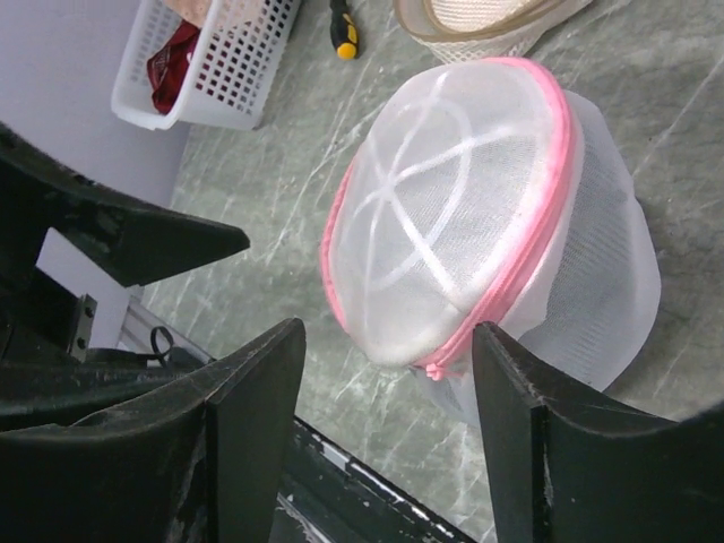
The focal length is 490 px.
<question>distance from camera to the spot at (343,148), in centimetres?</question>
<answer>46.9</answer>
<question>The spot at (231,80) farther than the spot at (482,155) by, in centimetres?</question>
<answer>36.2</answer>
<question>is the spot at (345,457) behind the spot at (9,325) depth-wise
Return a boolean.</question>
<answer>true</answer>
<question>Find the real distance, not the image one, between the spot at (345,457) and the spot at (343,148). (in centimetres)</question>
<answer>27.5</answer>
<question>Find the distance between the spot at (14,384) and the camera. (in centimetres)</question>
<answer>17.2</answer>
<question>Is it more than 5 cm from the camera to the spot at (207,417)? Return a boolean.</question>
<answer>true</answer>
